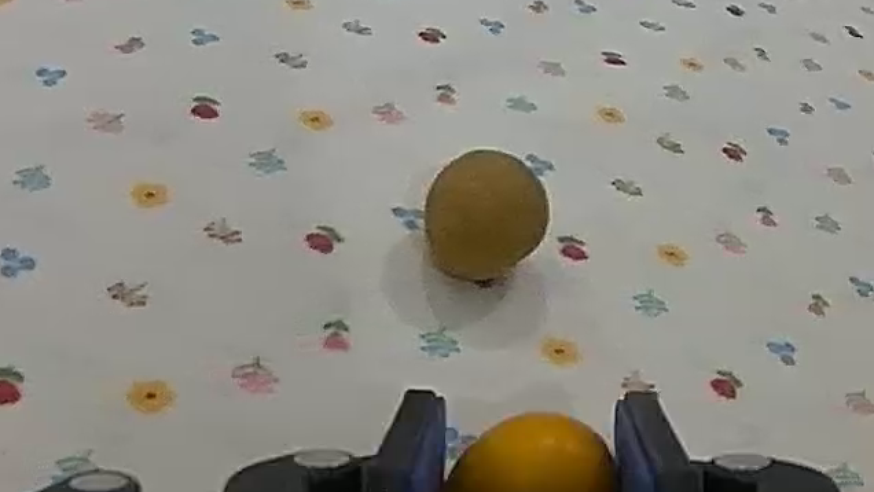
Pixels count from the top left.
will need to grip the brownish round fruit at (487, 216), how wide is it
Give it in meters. 0.028 meters
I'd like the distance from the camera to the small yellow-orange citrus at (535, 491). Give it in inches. 5.1 inches
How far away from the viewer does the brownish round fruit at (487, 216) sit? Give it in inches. 7.9 inches
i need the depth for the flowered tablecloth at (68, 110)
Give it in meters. 0.208 meters
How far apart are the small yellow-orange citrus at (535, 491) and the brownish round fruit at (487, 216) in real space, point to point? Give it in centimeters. 7.9 centimeters
